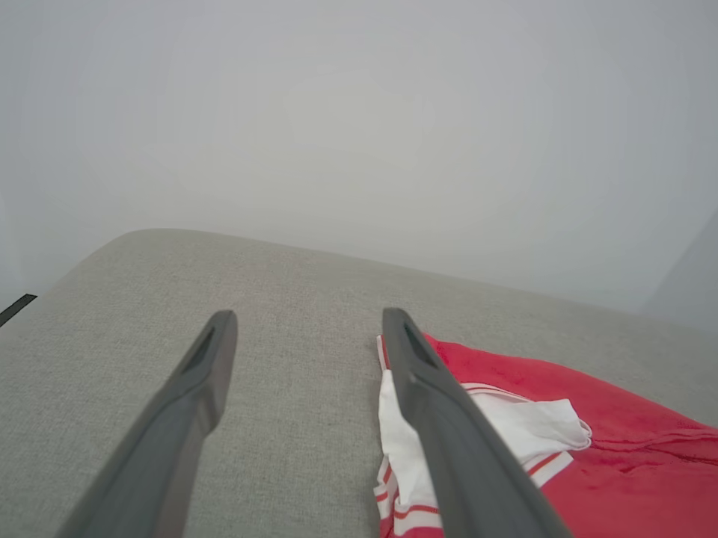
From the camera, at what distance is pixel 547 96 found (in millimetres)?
600

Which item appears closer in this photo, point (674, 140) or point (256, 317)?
point (256, 317)

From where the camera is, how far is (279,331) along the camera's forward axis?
33.8 centimetres

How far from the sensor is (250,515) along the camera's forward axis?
0.720 feet

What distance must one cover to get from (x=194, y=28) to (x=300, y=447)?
596 millimetres

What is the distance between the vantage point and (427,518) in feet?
0.75

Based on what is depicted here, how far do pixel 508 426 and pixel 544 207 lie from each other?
1.733ft

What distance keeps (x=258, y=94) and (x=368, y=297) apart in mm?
402

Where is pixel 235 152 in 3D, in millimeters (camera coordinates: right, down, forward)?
(-218, -207, 628)

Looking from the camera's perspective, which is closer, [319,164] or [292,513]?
[292,513]

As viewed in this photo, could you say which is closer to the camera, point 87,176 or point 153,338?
point 153,338

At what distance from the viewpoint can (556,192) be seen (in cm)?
69.1

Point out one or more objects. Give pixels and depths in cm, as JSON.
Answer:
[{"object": "garment", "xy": [646, 463], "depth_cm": 30.4}]

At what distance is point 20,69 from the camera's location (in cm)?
53.1

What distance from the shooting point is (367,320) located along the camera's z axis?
0.37 metres

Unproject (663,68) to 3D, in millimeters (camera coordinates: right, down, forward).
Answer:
(464, -307, 583)

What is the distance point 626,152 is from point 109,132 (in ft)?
2.95

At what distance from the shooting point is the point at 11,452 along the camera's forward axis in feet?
0.70
